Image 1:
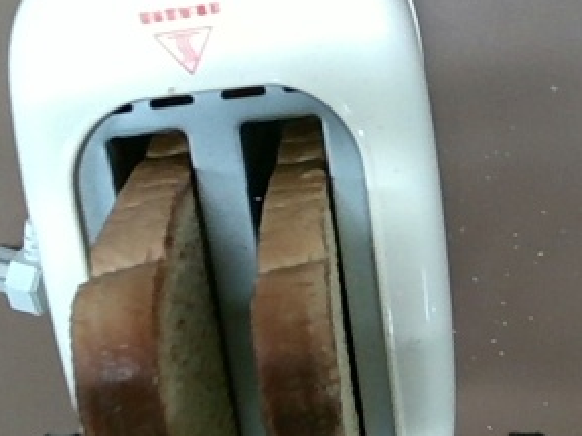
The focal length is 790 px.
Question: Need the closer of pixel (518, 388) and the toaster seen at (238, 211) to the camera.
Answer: the toaster seen at (238, 211)

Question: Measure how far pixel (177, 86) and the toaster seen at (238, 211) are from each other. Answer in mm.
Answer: about 43 millimetres

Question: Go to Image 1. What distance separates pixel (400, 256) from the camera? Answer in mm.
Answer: about 239 millimetres

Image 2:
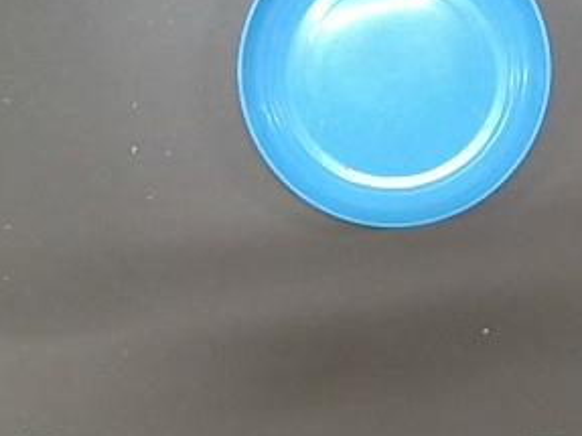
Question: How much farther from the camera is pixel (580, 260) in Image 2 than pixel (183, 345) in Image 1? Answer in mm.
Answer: 318 millimetres

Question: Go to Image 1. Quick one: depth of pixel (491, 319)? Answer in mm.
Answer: about 415 millimetres

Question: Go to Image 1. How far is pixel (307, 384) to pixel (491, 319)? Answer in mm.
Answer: about 259 millimetres

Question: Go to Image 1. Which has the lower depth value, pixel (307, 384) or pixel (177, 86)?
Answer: pixel (307, 384)

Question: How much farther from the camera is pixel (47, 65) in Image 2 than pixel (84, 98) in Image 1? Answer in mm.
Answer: 295 millimetres

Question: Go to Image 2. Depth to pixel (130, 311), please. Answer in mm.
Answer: about 558 millimetres

